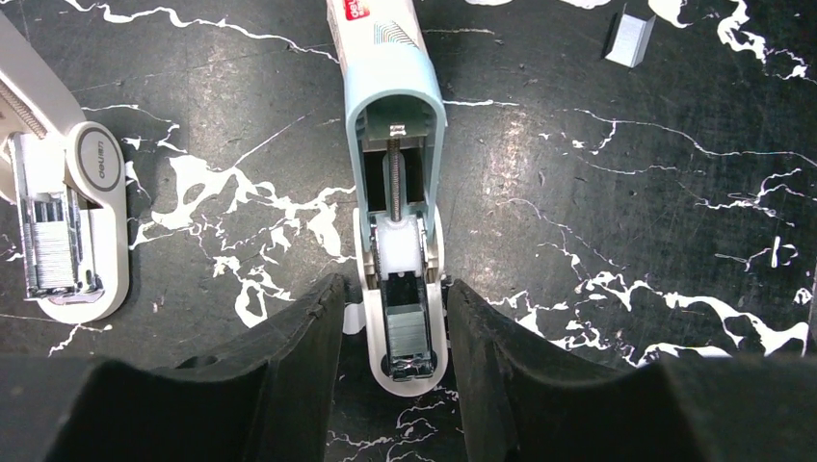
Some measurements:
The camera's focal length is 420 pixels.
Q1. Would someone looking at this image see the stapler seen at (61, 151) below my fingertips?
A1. No.

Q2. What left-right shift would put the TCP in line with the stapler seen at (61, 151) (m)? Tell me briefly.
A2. For the stapler seen at (61, 151): 0.104 metres left.

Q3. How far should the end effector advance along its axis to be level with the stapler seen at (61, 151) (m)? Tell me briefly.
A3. 0.020 metres more.

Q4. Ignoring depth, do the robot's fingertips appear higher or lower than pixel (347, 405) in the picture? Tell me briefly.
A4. In the picture, the robot's fingertips appear higher than pixel (347, 405).

